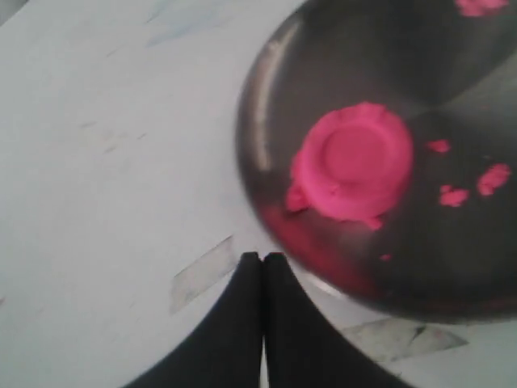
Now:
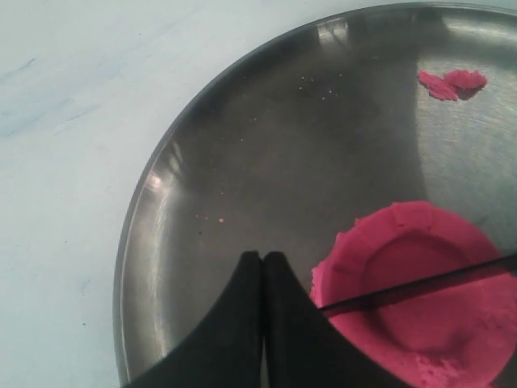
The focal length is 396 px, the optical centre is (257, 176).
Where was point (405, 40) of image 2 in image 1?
out of view
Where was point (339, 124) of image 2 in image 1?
[388, 23]
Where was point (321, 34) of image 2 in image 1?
out of view
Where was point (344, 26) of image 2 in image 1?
out of view
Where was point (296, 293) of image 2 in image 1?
on the gripper
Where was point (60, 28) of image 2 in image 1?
out of view
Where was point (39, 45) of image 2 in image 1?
out of view
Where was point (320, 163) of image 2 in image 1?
[369, 49]
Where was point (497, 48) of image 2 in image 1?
out of view
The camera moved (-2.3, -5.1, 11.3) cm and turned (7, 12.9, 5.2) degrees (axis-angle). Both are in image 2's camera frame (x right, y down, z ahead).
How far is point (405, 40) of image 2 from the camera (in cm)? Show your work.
Match in image 1: out of view, so can't triangulate
Depth ≈ 20.0 cm
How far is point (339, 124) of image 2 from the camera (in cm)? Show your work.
Match in image 1: (388, 23)
Lens distortion: small
Corrected for the turn = (388, 23) rotated by (-7, -12.9, -5.2) degrees = (280, 75)
Shift in x = 280 - 339 = -59 px
Pixels from centre = 280 - 257 = 23 px
Depth = (focal length * move right - pixels from centre * move ahead) / shift = (396 * (-2.3) - 23 * 11.3) / (-59) = (-910.8 - 259.9) / (-59) = -1170.7 / (-59) = 19.8 cm
